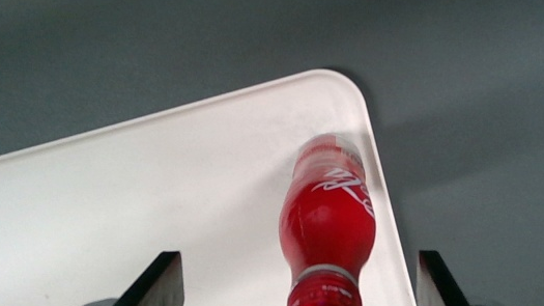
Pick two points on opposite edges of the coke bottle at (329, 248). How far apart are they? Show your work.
Actual size: about 4.5 cm
Edges: (282, 248), (372, 248)
Apparent size = 372 - 282 = 90 px
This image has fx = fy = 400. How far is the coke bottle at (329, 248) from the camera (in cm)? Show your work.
Depth = focal length * actual size / apparent size = 400 * 4.5 / 90 = 20.0 cm
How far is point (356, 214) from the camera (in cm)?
19.8
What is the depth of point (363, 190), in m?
0.215
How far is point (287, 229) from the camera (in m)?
0.199
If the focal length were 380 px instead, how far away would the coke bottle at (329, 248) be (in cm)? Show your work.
Depth = focal length * actual size / apparent size = 380 * 4.5 / 90 = 19.0 cm
